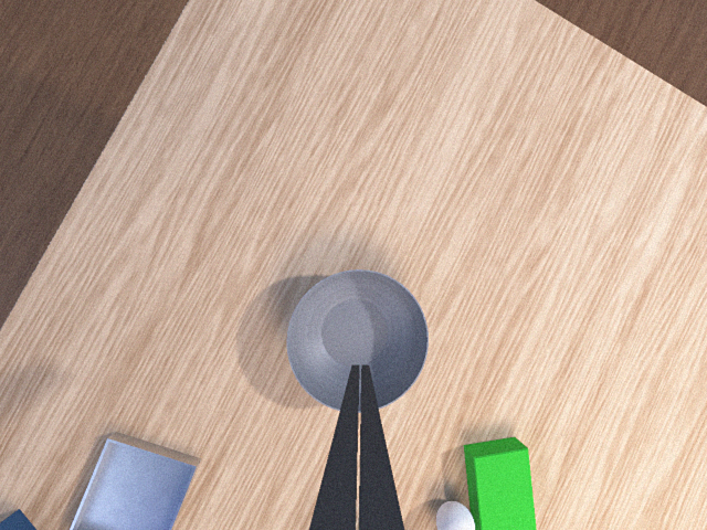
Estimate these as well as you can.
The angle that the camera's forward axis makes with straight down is 6 deg.
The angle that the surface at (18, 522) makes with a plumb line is 0 deg.
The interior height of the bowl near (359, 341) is 3.0 cm.
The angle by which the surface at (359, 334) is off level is 0 deg.
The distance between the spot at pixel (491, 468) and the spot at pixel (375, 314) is 14.9 cm.
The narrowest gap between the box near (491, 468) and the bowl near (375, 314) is 8.2 cm.
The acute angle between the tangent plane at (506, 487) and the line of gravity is 90 deg.
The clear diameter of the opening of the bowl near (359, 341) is 9.9 cm.
